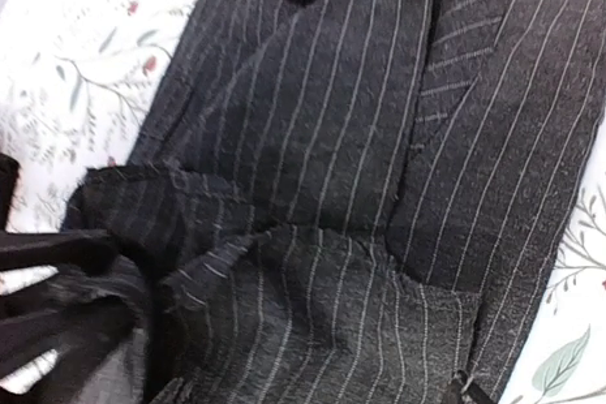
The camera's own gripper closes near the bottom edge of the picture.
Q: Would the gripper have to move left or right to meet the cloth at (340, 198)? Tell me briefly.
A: The cloth at (340, 198) lies to the gripper's right.
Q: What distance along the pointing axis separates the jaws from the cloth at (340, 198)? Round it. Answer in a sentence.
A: To be level with the cloth at (340, 198), the gripper must still advance 9 centimetres.
